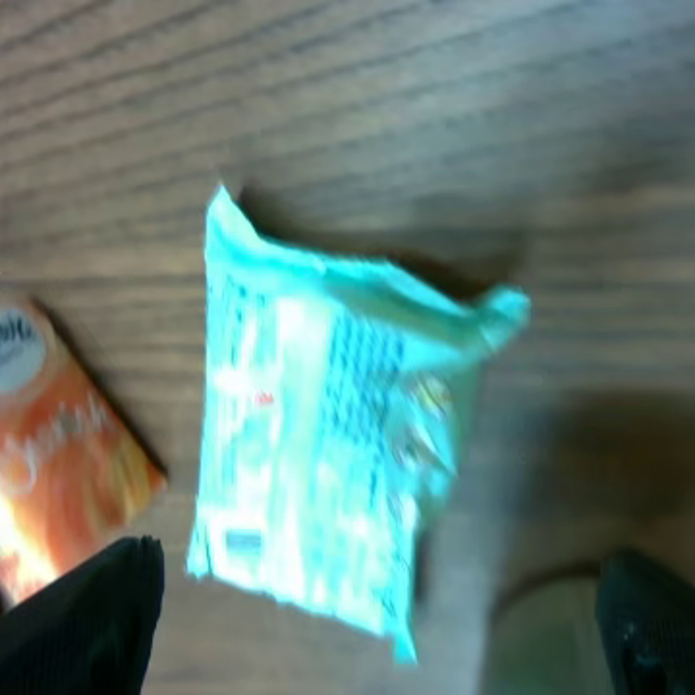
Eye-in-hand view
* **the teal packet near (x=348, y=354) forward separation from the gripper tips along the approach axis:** 0.06 meters.
